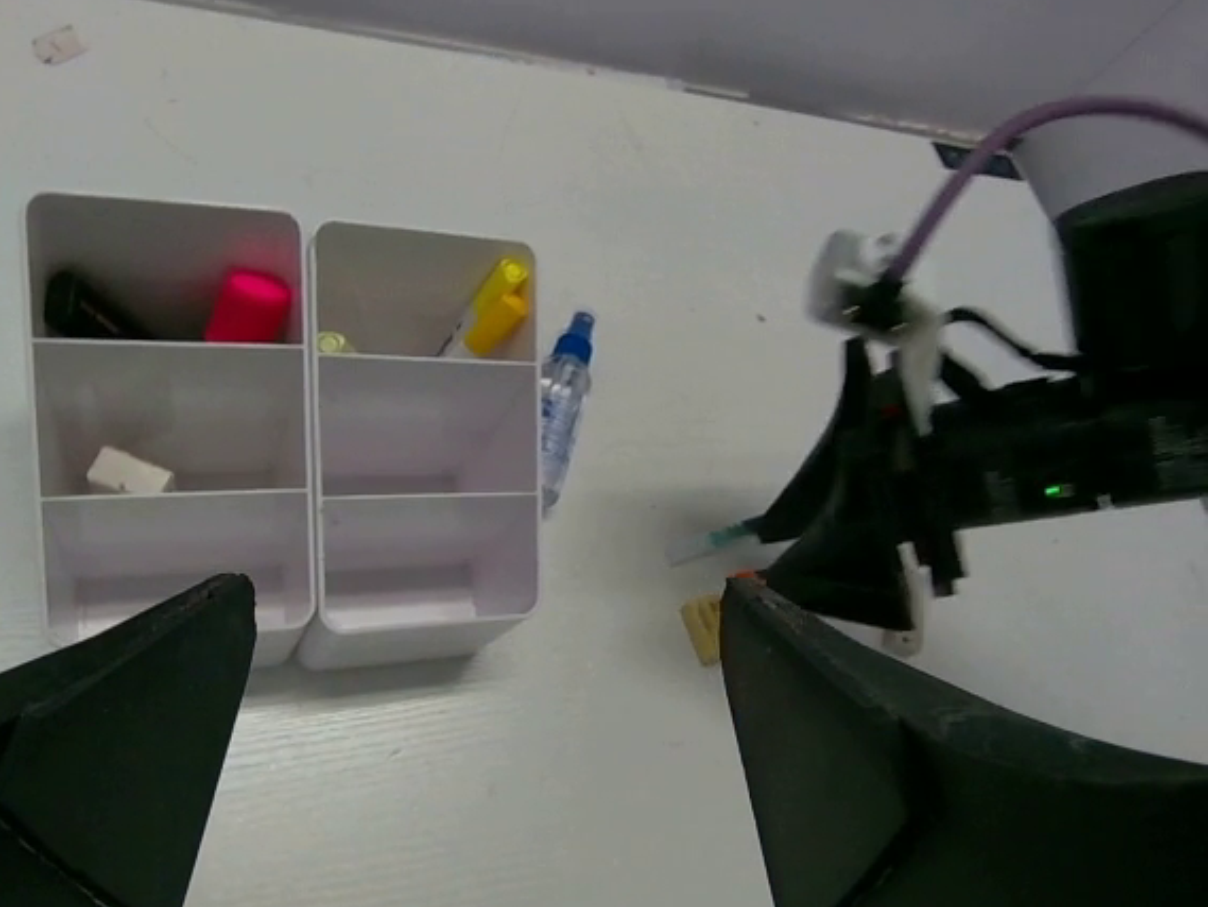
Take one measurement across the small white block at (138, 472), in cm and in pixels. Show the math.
Actual size ~ 3.1 cm
Edges: (90, 468), (172, 475)
Size in pixels = sqrt((172 - 90)**2 + (475 - 468)**2) = 82 px
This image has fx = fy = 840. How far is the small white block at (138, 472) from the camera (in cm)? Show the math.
Distance = focal length * actual size / size in pixels = 840 * 3.1 / 82 = 31.8 cm
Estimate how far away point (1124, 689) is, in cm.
55.8
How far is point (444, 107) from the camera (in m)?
0.564
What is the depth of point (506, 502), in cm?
35.5
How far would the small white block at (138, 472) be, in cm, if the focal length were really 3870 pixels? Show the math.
Distance = focal length * actual size / size in pixels = 3870 * 3.1 / 82 = 146.3 cm
